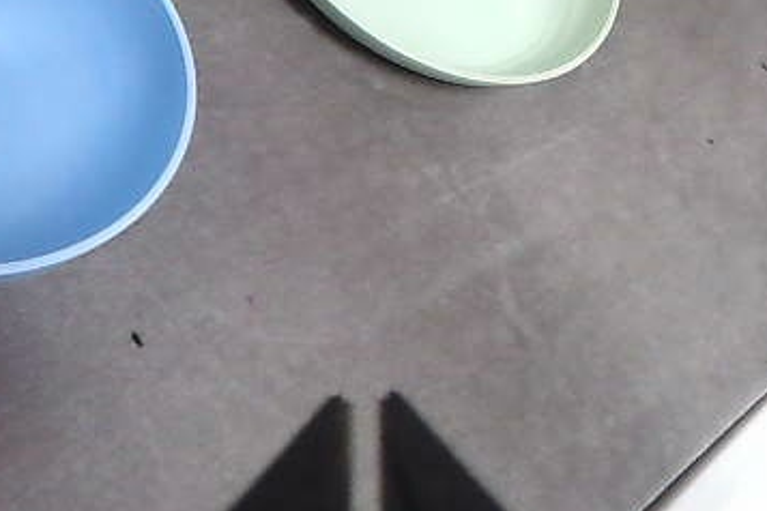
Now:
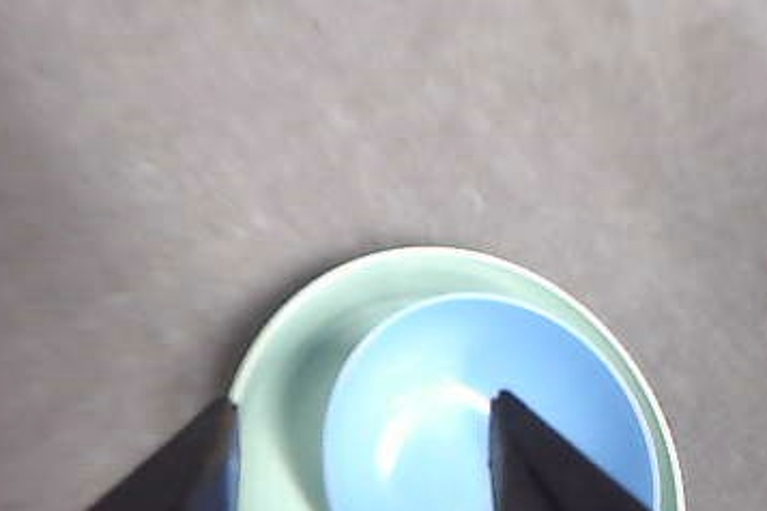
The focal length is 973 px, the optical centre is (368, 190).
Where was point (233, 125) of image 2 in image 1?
out of view
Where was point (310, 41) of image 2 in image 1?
out of view
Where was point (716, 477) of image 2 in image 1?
out of view
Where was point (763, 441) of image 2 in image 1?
out of view
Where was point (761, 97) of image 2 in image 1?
out of view
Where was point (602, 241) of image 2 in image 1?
out of view
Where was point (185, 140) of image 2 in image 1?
out of view
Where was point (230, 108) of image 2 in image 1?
out of view
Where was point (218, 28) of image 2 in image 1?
out of view
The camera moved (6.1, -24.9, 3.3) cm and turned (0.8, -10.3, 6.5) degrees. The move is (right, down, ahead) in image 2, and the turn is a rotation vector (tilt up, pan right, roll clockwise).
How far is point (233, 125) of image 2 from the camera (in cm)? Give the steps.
Match in image 1: out of view, so can't triangulate
Depth by eye ≈ 48.0 cm
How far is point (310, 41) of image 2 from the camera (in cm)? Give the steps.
Match in image 1: out of view, so can't triangulate
Depth by eye ≈ 51.5 cm
